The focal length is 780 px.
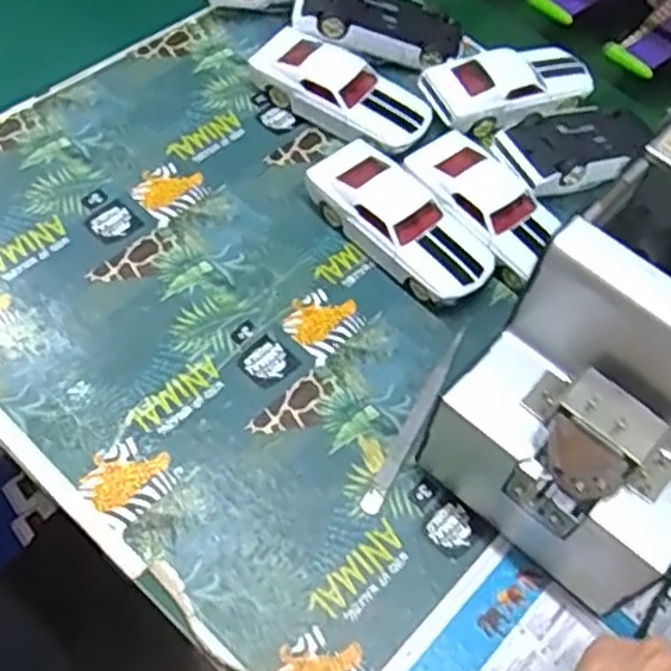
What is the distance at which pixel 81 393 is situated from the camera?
0.439 meters

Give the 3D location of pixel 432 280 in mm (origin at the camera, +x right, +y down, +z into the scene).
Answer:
(59, -33, 471)

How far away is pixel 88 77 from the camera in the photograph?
57.1 cm

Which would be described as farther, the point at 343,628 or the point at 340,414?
the point at 340,414

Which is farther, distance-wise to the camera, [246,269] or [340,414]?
[246,269]

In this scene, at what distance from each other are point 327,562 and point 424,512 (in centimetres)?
5.8

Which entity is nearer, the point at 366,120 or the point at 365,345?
the point at 365,345

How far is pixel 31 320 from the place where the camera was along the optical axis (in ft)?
1.521

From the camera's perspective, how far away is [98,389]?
1.445 feet

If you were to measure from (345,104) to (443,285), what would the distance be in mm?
155

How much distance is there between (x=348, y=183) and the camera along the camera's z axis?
0.492 meters

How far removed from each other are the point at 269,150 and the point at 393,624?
325 mm

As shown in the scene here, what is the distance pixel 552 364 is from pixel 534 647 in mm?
141

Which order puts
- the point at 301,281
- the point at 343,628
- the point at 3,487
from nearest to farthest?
the point at 343,628 → the point at 301,281 → the point at 3,487

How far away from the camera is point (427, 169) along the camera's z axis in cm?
50.9

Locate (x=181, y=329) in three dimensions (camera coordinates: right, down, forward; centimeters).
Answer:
(-9.0, -0.4, 46.3)

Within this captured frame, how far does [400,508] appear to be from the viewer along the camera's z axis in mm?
412

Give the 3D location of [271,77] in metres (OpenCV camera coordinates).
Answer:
(-0.044, -0.179, 0.549)

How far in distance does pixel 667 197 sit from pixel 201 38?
38.0 cm

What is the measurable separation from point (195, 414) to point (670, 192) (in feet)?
0.895

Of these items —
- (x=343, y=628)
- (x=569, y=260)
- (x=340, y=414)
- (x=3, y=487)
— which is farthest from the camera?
(x=3, y=487)

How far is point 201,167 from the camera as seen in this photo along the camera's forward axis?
21.04 inches

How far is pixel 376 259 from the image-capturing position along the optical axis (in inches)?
19.33
